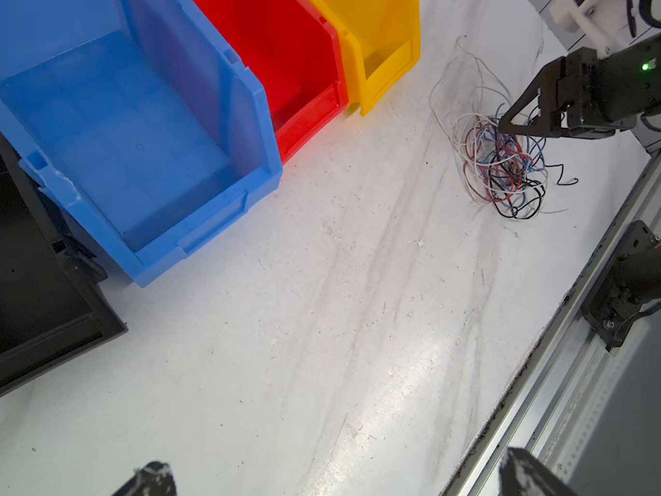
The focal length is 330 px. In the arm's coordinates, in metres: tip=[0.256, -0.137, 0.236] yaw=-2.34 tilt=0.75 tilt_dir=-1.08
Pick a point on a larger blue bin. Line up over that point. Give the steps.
Larger blue bin: pixel (116, 88)
Where the gripper would land: (251, 403)
Error right in the image: about -0.143 m
Error up in the image: about 0.277 m
Image right, in the arm's axes = (cos(yaw), sin(yaw)) = (cos(-2.34), sin(-2.34)) = (-0.696, -0.718)
Image up, in the arm's axes = (-sin(yaw), cos(yaw)) = (0.718, -0.696)
Move = error right * image right + error up * image up = -0.143 * (-0.696, -0.718) + 0.277 * (0.718, -0.696) = (0.298, -0.090) m
Goal = tip + move = (0.256, -0.137) + (0.298, -0.090) = (0.554, -0.227) m
Distance to move = sqrt(0.298^2 + (-0.090)^2) = 0.311 m
Already lined up (within 0.02 m)? 0.311 >= 0.02, so no
